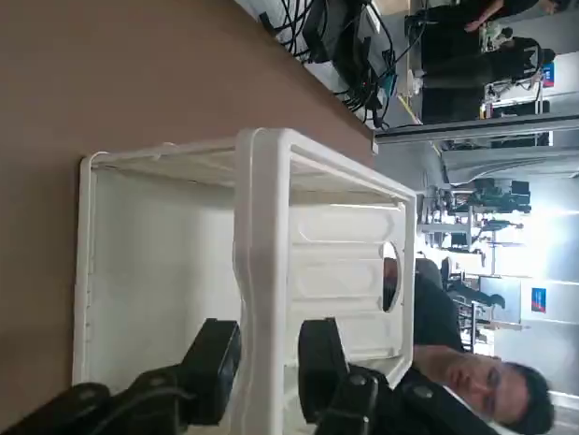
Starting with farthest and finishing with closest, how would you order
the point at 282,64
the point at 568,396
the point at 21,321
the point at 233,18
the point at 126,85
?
the point at 568,396
the point at 282,64
the point at 233,18
the point at 126,85
the point at 21,321

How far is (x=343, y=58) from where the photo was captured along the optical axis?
87.7 centimetres

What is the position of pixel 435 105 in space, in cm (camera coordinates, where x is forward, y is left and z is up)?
(452.9, -184.7, 141.8)

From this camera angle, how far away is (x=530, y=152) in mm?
6487

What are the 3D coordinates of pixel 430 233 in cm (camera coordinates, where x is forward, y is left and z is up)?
(604.2, -238.5, -26.8)

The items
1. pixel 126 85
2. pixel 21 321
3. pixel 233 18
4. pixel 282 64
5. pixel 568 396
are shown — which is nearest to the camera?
pixel 21 321

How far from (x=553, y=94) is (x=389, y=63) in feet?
20.972

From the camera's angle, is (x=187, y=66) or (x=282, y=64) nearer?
(x=187, y=66)

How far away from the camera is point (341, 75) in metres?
0.925

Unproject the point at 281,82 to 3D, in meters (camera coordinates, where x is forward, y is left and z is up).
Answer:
(0.673, 0.015, 0.250)

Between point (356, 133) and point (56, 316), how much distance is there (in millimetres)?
854

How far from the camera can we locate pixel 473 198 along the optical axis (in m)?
6.548

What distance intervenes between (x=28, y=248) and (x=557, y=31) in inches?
287.35

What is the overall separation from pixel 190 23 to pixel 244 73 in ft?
0.381

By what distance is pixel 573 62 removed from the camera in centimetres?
555.1

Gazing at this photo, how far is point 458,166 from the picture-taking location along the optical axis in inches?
275.35

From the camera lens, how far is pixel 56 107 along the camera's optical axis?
1.098 feet

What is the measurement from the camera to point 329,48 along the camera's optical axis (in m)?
0.785

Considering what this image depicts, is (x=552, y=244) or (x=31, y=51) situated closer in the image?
(x=31, y=51)

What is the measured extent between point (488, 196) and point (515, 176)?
0.642m

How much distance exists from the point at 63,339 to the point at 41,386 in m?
0.041

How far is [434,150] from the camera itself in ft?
22.141

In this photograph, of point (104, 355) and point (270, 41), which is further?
point (270, 41)
